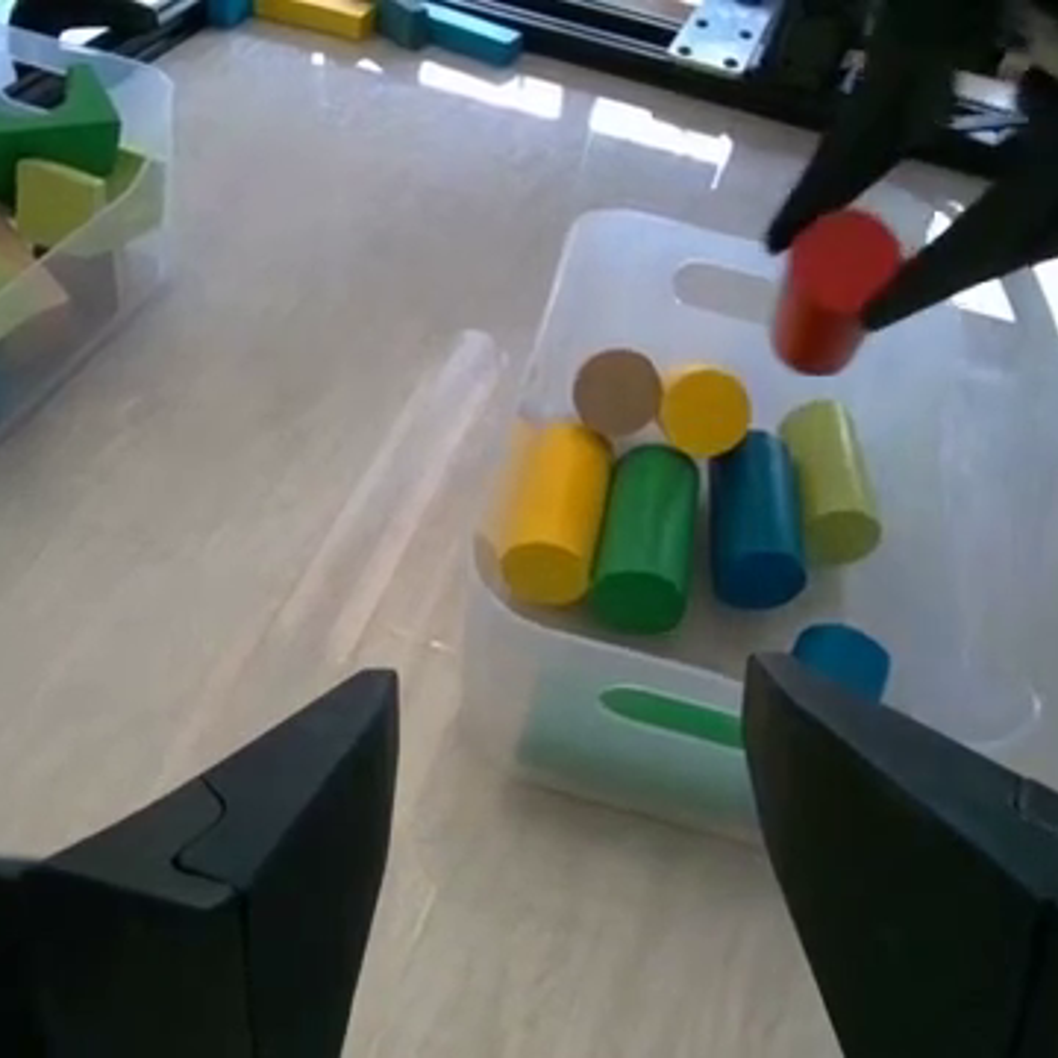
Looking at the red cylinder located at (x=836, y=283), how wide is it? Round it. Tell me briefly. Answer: The real-world width of the red cylinder located at (x=836, y=283) is close to 2cm.
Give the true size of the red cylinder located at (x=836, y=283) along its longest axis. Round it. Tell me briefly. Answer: Along its longest axis, the red cylinder located at (x=836, y=283) measures 4cm.
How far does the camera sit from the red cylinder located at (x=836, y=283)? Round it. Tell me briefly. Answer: The distance from the camera to the red cylinder located at (x=836, y=283) is 25cm.
